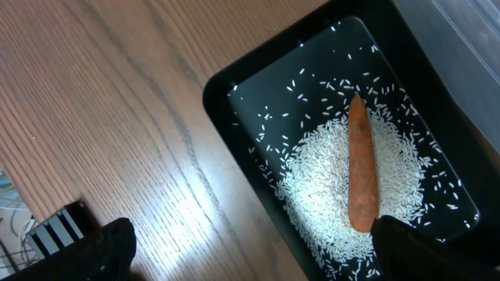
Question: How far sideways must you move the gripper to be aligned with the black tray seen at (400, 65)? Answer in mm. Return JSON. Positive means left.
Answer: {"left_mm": -142}

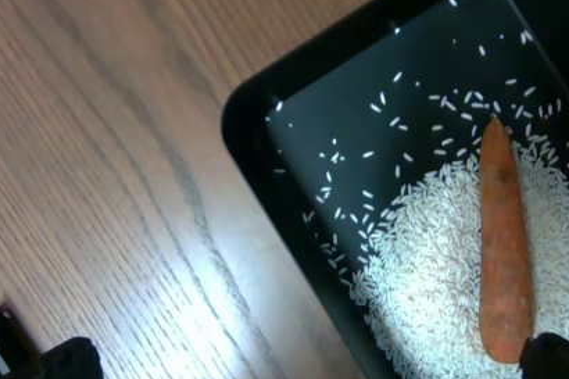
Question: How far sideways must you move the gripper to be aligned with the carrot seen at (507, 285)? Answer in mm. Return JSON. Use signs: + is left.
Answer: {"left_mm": -103}

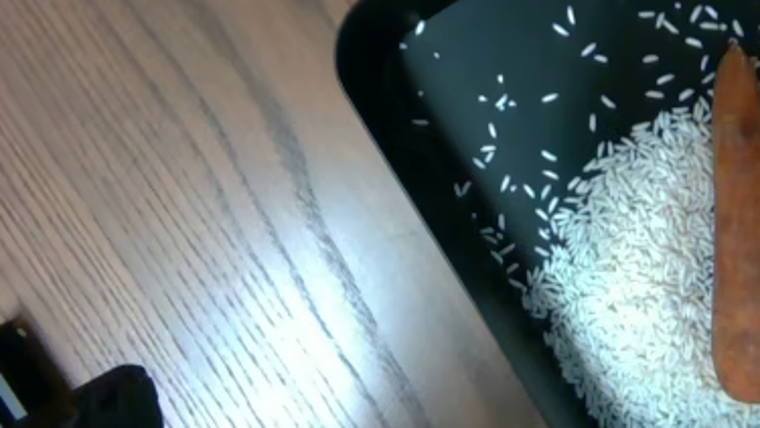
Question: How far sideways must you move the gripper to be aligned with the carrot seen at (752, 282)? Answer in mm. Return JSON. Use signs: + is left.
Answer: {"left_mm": -103}

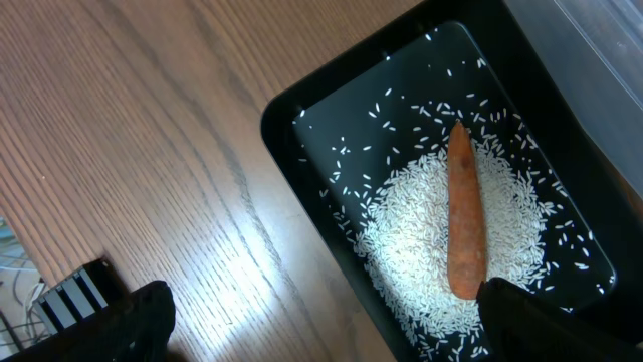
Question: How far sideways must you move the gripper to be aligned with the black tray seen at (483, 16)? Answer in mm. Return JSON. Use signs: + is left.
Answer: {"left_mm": -115}

